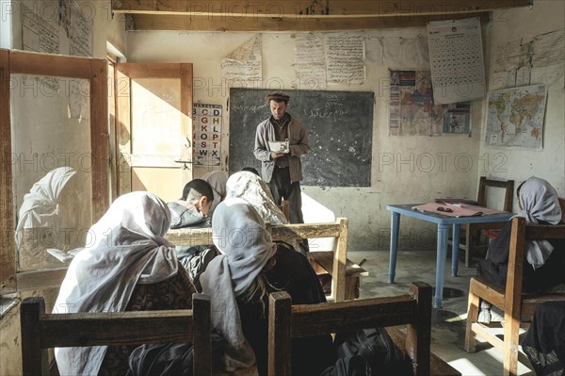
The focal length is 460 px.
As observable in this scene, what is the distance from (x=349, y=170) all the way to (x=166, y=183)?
216cm

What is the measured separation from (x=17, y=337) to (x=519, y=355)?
2.80 meters

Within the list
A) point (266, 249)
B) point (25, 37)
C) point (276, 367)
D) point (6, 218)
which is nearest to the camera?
point (276, 367)

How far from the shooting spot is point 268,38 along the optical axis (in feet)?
17.5

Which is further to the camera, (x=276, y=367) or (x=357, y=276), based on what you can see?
(x=357, y=276)

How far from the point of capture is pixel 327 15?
4559 mm

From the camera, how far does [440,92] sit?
5414 mm

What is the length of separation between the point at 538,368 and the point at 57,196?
2413 millimetres

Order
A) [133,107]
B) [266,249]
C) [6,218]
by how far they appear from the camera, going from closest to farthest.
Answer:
[266,249]
[6,218]
[133,107]

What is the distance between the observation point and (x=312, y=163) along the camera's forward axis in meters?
5.48

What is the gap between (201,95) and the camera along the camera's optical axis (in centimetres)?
533

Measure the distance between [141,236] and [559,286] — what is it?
2341 mm

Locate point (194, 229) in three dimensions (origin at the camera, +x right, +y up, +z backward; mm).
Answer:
(-450, -212, -2338)

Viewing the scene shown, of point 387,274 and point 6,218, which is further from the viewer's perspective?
point 387,274

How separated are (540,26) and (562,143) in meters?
1.23

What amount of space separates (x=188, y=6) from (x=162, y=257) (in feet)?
11.5

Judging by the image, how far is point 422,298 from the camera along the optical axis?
111 cm

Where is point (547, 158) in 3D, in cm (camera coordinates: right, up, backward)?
(261, 29, -450)

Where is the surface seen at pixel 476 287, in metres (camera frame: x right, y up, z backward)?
(1.20, -0.61, -2.81)

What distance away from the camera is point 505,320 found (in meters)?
2.52

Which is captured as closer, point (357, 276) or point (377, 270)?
point (357, 276)

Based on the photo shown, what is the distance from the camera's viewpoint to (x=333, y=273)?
106 inches

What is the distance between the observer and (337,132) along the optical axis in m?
5.49
